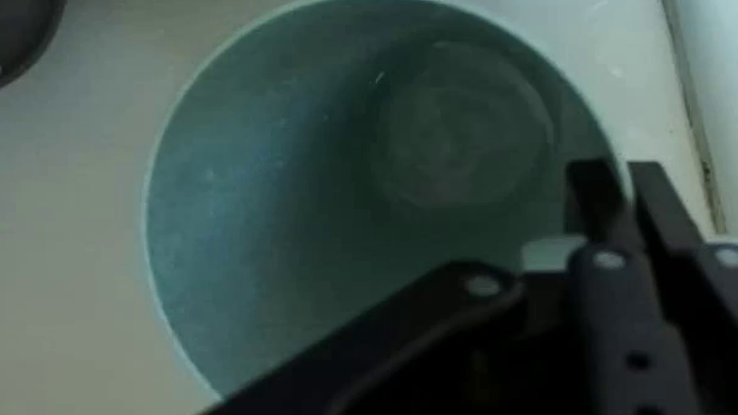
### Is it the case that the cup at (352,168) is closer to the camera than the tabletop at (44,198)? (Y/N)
Y

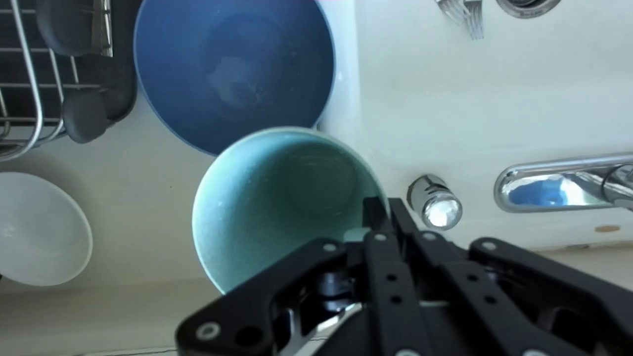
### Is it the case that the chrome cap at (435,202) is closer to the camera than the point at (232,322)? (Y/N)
N

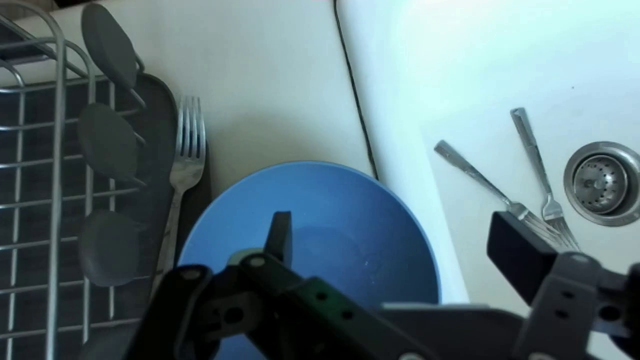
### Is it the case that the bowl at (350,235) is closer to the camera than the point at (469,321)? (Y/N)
N

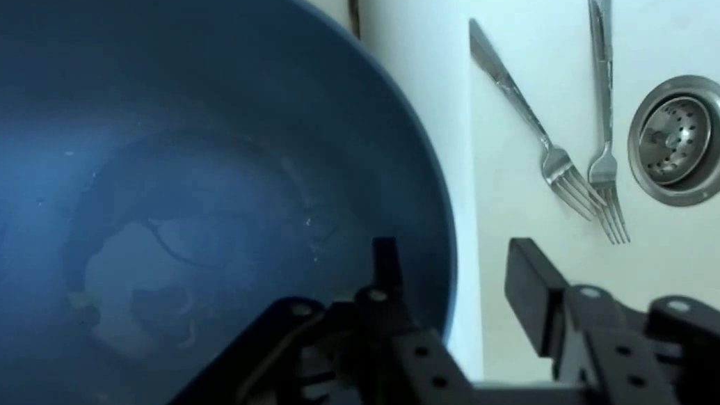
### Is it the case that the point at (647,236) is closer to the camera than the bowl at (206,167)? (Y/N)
N

